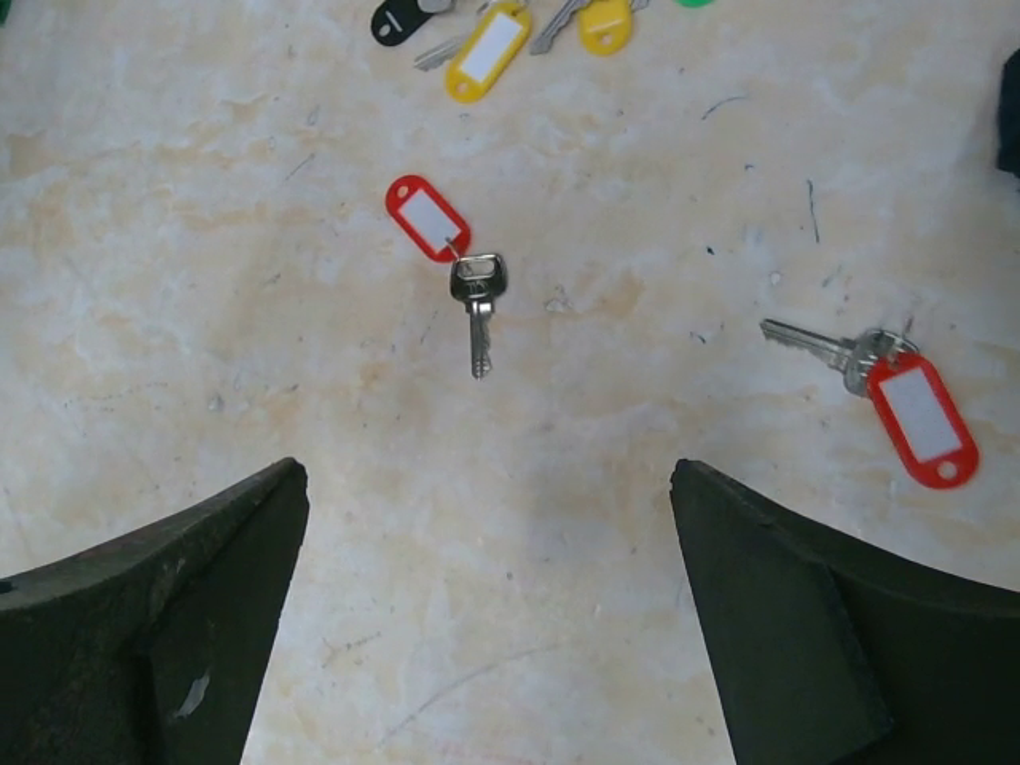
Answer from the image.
1. Please, the length of the red tag at [915, 407] in inches? Round it. Number only.
2
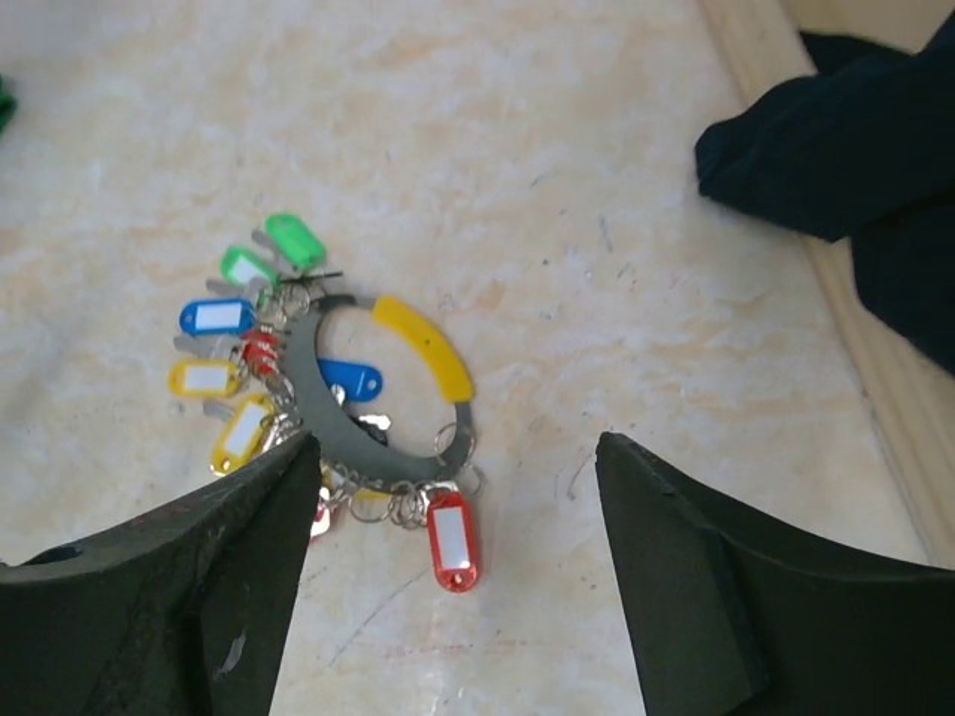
2. Please, the length of the red-tagged key at [449, 510] in inches? Round it. Number only.
2
